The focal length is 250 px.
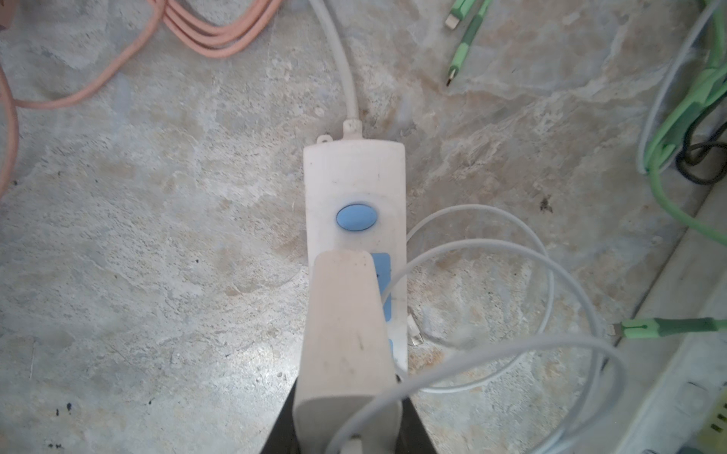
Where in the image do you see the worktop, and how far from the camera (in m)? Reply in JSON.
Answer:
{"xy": [158, 236], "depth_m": 0.154}

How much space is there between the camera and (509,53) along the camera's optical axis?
150 millimetres

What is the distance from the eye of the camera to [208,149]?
0.15 meters

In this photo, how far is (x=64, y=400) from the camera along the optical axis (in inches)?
6.38

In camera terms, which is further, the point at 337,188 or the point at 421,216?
the point at 421,216

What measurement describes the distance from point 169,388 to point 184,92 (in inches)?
6.70

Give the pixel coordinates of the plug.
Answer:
(346,334)

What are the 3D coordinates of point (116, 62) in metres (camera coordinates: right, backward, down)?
(-0.129, -0.142, -0.095)

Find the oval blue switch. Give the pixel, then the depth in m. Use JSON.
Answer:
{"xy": [356, 216], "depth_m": 0.125}

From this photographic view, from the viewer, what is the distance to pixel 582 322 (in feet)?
0.55

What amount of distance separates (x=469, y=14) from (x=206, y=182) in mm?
179

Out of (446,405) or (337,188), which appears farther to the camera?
(446,405)

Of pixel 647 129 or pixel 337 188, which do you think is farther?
pixel 647 129

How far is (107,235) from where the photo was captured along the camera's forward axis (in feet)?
0.50

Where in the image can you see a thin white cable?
[517, 247]

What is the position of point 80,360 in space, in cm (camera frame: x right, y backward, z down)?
(-17.0, -16.0, 6.8)

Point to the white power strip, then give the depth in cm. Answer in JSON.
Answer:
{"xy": [353, 172], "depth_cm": 12.5}

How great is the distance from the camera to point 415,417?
0.07 metres

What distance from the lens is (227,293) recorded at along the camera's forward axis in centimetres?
15.9

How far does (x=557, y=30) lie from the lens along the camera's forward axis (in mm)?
150

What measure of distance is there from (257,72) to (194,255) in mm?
108

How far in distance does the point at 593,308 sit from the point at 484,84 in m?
0.15
